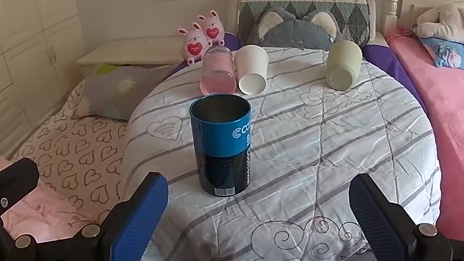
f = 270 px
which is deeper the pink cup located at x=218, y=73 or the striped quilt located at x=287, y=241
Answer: The pink cup
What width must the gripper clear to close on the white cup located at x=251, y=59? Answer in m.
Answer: About 0.059 meters
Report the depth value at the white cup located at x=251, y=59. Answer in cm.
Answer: About 51.8 centimeters
